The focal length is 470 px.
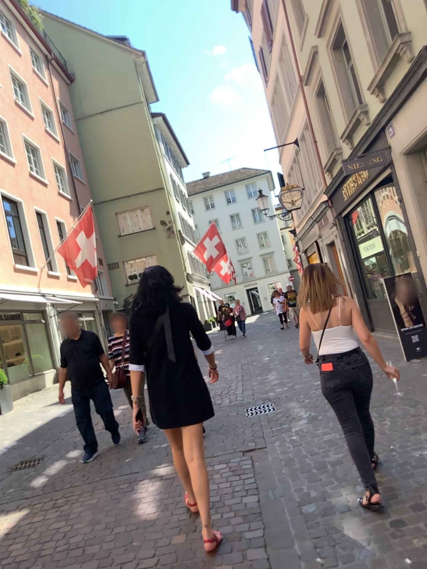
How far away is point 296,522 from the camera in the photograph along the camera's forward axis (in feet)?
9.35

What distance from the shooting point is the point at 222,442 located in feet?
15.6

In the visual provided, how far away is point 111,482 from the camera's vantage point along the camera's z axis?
4.28 metres

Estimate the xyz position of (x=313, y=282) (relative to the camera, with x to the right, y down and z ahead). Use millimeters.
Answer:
(648, -4, 3082)

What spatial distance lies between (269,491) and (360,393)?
1.04m

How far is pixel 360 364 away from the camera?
3.01 m

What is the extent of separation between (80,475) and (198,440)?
2361 millimetres

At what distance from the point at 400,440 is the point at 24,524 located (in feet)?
9.86

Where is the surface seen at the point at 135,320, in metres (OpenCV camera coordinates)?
(-0.50, 0.24, 2.99)

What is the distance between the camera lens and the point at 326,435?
170 inches

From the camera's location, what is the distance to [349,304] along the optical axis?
307cm

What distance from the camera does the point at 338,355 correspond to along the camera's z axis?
3039 mm

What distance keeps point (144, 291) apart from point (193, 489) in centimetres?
123

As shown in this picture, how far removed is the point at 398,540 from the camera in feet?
7.84

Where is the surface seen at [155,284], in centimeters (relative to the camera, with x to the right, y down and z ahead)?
(-36, 1, 293)

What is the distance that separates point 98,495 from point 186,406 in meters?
1.76

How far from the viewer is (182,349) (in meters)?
2.90
